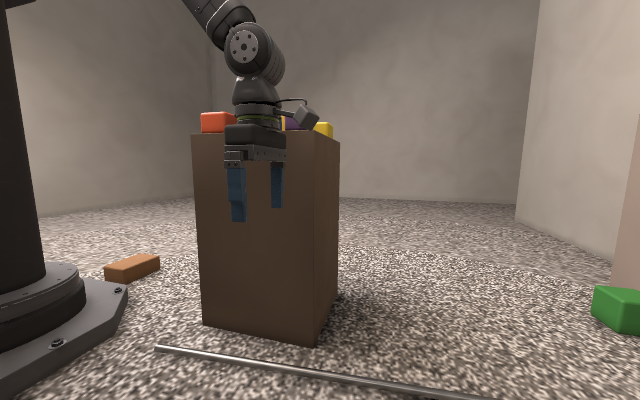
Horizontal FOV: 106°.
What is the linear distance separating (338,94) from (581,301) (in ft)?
9.597

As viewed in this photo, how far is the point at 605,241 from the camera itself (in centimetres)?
110.3

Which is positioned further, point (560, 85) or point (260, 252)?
point (560, 85)

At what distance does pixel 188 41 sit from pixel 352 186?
2812 millimetres

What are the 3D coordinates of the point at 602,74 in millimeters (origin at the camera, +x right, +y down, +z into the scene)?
(1338, -594, 1158)

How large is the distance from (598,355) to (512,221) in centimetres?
158.8

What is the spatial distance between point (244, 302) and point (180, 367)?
166 mm

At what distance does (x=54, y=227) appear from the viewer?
5.240 feet

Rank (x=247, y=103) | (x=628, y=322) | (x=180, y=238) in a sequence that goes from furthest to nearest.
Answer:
(x=180, y=238)
(x=628, y=322)
(x=247, y=103)

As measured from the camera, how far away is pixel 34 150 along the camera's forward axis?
182.0 cm

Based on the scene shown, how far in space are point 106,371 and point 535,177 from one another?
2.264 metres

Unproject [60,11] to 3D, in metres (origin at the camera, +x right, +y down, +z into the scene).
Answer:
(-2.044, -1.485, 1.927)

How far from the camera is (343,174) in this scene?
3.217 m

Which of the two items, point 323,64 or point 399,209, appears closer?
point 399,209

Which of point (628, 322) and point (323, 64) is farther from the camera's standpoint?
point (323, 64)

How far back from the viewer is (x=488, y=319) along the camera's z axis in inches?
26.08

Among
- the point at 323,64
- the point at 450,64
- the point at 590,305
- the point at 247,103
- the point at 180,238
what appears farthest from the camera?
the point at 323,64

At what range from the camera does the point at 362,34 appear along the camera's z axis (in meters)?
2.935

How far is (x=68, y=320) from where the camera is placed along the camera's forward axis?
0.572 metres

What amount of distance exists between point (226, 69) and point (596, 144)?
3.851 metres

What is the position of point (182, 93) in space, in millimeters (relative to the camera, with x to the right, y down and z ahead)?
(-1732, -1342, 3082)

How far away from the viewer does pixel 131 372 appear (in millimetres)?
486

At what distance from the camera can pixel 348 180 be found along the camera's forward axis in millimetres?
3209
